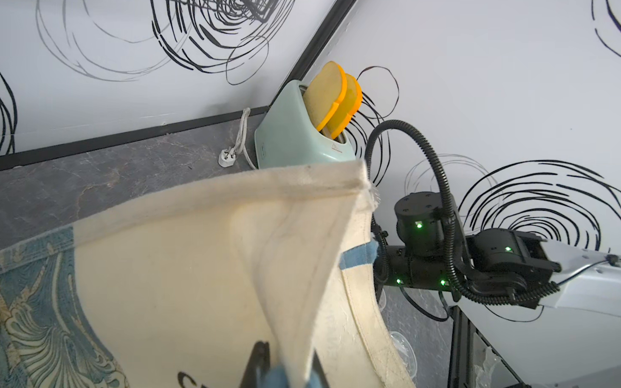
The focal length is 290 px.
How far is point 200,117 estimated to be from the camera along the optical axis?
2.015ft

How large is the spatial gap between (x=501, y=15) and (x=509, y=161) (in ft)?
0.90

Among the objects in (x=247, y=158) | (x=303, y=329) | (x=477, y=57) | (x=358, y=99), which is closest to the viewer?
(x=303, y=329)

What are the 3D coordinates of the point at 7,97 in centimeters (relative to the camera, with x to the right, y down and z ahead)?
(-36.1, -10.8, 30.1)

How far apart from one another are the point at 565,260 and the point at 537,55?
0.42 meters

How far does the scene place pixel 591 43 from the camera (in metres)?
0.56

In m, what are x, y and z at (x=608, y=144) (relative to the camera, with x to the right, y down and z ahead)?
(0.546, -0.087, 0.589)

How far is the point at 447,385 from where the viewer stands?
2.028 feet

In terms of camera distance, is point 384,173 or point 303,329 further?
point 384,173

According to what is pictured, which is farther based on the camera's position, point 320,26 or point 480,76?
point 320,26

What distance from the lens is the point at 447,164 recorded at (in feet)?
2.36

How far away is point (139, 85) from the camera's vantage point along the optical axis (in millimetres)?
432

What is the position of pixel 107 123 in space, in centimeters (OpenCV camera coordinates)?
(-33.5, -10.9, 43.4)

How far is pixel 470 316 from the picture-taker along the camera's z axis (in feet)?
2.67

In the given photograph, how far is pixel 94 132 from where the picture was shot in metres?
0.43

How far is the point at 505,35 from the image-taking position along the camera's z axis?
60.0cm

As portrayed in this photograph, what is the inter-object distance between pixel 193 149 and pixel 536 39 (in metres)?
0.68

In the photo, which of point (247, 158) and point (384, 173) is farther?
point (384, 173)

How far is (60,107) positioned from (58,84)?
3.5 centimetres

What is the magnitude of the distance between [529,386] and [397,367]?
400 mm

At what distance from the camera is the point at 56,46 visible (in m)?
0.30

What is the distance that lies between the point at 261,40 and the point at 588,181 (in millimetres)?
705

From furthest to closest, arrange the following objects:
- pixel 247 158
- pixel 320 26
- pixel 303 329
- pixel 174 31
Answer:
pixel 320 26
pixel 247 158
pixel 174 31
pixel 303 329
